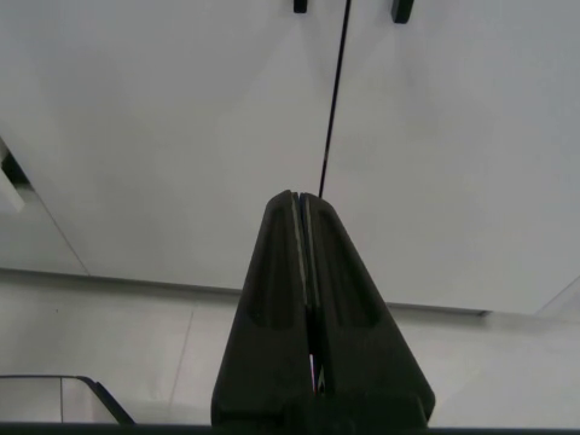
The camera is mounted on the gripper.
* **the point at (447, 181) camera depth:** 47.6 cm.
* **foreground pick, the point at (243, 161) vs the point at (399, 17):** The point at (399, 17).
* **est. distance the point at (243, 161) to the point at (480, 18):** 26.7 cm.
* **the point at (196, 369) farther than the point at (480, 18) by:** 35.2 cm.
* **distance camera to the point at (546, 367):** 73.7 cm.
